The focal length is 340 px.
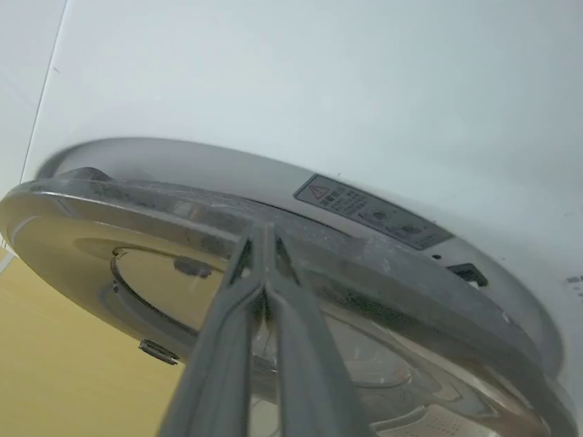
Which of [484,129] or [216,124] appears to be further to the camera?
[216,124]

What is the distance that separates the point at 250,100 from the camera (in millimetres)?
140

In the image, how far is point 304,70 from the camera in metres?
0.12

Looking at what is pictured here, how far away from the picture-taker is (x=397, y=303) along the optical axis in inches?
5.12

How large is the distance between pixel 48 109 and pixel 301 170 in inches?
6.30

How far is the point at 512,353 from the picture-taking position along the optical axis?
0.15 meters

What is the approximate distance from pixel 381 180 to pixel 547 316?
0.13 metres

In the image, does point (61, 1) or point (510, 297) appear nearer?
point (61, 1)

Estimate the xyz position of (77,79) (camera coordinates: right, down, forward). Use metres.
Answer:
(-0.110, -0.072, 0.164)

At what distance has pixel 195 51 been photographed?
0.13 metres

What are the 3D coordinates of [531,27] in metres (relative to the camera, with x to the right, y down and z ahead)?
(0.064, -0.051, 0.094)

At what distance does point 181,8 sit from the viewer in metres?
0.12

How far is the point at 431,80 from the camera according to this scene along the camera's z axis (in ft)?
0.37

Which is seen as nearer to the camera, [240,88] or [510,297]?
[240,88]

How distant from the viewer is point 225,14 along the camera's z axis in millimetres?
116

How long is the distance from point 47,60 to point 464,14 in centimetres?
18.5

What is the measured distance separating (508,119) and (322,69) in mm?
63

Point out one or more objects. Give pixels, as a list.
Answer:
- door (92, 245)
